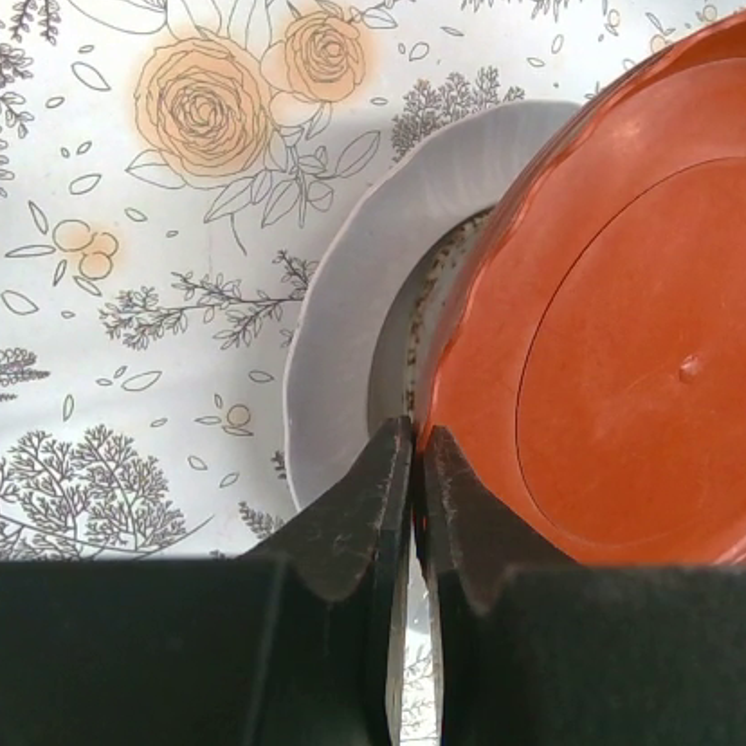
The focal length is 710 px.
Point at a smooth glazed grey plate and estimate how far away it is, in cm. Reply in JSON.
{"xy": [339, 321], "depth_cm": 19.7}
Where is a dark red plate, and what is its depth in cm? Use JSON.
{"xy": [709, 274], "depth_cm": 16.9}
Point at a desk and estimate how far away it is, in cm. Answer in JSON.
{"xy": [26, 274], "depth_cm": 18.6}
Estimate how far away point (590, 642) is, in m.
0.031
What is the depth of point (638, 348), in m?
0.167
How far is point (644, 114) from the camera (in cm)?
14.1
